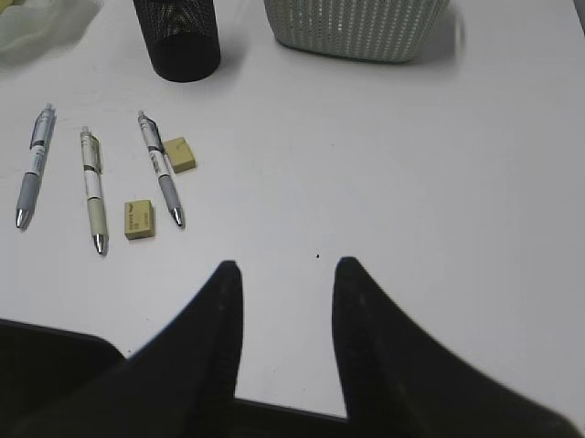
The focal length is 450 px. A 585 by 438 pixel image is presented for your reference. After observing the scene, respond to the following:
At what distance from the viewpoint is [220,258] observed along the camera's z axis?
0.358m

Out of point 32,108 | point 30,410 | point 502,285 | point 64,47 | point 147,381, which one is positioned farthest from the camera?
point 64,47

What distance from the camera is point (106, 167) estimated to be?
41.0 cm

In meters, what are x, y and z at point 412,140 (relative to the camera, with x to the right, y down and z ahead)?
(0.113, -0.059, 0.431)

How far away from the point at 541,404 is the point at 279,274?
0.199 meters

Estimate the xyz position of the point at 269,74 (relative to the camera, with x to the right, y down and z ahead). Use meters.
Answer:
(-0.027, -0.138, 0.484)

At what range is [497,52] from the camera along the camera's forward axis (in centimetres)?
50.8

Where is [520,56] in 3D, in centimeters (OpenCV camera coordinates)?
(25.2, -16.3, 50.5)

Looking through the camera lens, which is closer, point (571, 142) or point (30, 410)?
point (30, 410)

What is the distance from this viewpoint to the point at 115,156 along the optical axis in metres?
0.417

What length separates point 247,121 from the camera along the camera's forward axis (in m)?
0.444

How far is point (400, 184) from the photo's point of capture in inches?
15.76

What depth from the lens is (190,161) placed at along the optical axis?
1.325 feet

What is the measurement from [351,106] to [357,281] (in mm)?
375

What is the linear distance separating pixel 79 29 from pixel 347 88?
31.9 centimetres

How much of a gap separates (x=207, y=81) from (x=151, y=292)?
23.9 centimetres

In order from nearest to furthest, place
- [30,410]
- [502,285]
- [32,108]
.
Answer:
[30,410], [502,285], [32,108]

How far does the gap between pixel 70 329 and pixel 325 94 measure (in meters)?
0.315

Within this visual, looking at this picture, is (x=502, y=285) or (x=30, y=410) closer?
(x=30, y=410)

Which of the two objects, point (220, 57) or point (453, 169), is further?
point (220, 57)

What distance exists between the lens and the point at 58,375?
308mm

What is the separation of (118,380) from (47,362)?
0.298 meters

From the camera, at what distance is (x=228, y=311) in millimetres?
91
